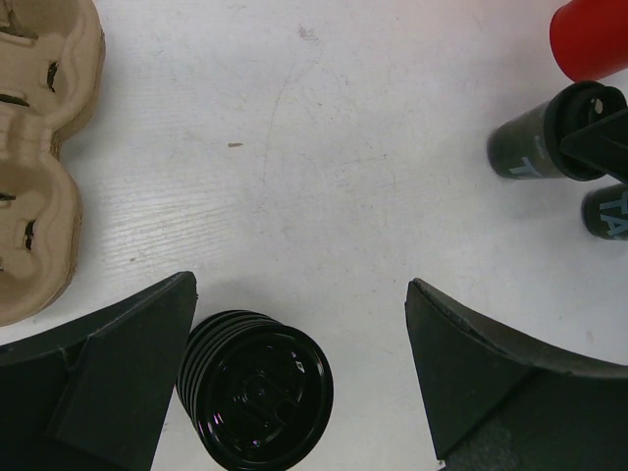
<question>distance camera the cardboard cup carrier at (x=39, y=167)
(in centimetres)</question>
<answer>Somewhere near 22.1 centimetres.</answer>
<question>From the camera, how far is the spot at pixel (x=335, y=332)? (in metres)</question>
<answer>Around 0.348 metres.</answer>
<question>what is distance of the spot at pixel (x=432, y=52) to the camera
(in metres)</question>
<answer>The spot at pixel (x=432, y=52) sits about 0.408 metres away.</answer>
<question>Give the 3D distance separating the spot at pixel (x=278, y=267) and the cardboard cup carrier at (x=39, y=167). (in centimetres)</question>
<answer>Just about 18.3 centimetres.</answer>
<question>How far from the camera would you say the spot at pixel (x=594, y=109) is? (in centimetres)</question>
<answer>Depth: 33.0 centimetres.</answer>
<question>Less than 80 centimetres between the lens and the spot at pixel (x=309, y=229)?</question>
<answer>yes</answer>
